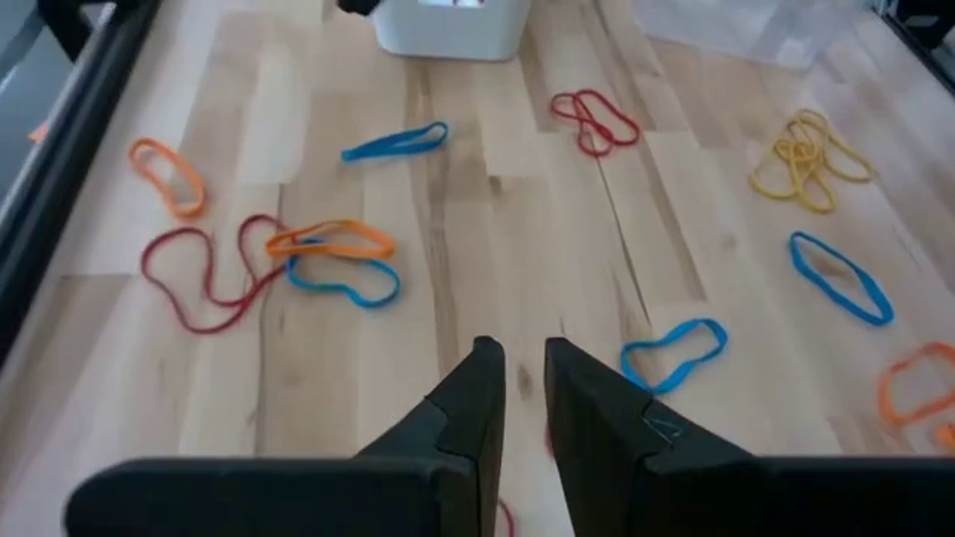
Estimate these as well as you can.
<question>how far left-right is the white basket at (433, 29) relative to the hand
I need it in mm.</question>
<answer>left: 51mm</answer>
<question>Would the white basket at (433, 29) remain out ahead of the end effector after it moves 800mm forward? (Y/N)</question>
<answer>N</answer>
